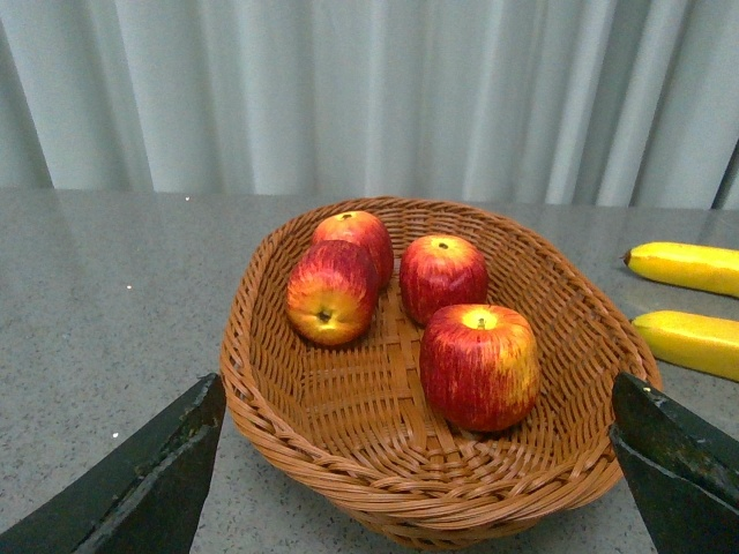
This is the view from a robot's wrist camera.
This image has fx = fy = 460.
distance left right from fingers to the red apple at column 478, row 362?
=> Probably 47 millimetres to the right.
Straight-line distance, gripper fingertips to the yellow-streaked apple at column 331, row 282?
=> Looks like 208 millimetres.
What horizontal-and-vertical displacement aligns the gripper with the apple basket at column 340, row 416?
=> Needs 26 millimetres to the left and 139 millimetres down to point at the apple basket at column 340, row 416.
How distant is the banana at column 701, row 343 from the gripper fingertips?
=> approx 328 millimetres
